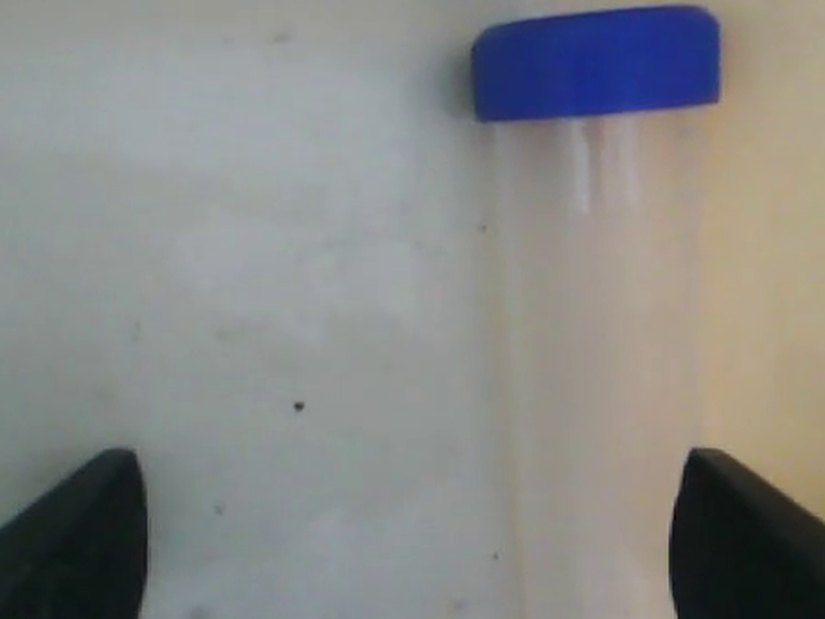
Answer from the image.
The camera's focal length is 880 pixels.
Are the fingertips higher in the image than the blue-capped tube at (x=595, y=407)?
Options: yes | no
no
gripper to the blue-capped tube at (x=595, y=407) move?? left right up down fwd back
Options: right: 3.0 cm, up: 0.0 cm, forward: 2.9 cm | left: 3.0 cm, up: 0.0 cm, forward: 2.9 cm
right: 3.0 cm, up: 0.0 cm, forward: 2.9 cm
